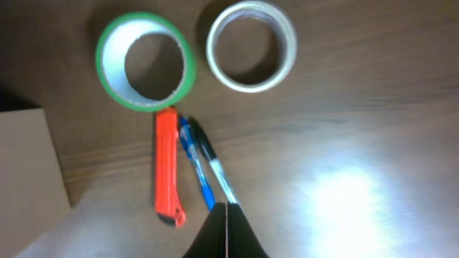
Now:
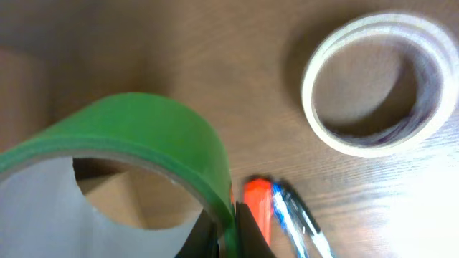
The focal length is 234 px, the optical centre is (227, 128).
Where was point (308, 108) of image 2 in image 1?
[210, 55]
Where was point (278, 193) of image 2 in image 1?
[185, 126]
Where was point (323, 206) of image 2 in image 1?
[221, 139]
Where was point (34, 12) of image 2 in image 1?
out of view
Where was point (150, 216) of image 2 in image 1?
[69, 155]
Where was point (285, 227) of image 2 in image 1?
[190, 157]
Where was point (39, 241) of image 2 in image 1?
out of view
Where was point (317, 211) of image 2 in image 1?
[216, 144]
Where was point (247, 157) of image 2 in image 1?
hidden
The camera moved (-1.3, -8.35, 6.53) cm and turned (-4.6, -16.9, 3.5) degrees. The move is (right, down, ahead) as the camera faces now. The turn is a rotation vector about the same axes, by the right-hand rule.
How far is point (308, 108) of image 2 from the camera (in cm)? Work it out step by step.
In image 1: (210, 55)
Lens distortion: small
Without the rotation = (210, 55) rotated by (4.6, 16.9, -3.5) degrees = (275, 31)
Parallax in y = 31 - 108 = -77 px
Pixels from centre = 31 - 128 = -97 px
Depth = (focal length * move down - pixels from centre * move ahead) / parallax = (234 * (-8.35) - (-97) * 6.53) / (-77) = (-1953.9 - (-633.41)) / (-77) = -1320.49 / (-77) = 17.1 cm
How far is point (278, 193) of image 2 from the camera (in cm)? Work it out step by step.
In image 1: (185, 126)
Lens distortion: small
Without the rotation = (185, 126) rotated by (4.6, 16.9, -3.5) degrees = (254, 108)
Parallax in y = 108 - 193 = -85 px
Pixels from centre = 108 - 128 = -20 px
Depth = (focal length * move down - pixels from centre * move ahead) / parallax = (234 * (-8.35) - (-20) * 6.53) / (-85) = (-1953.9 - (-130.6)) / (-85) = -1823.3 / (-85) = 21.5 cm
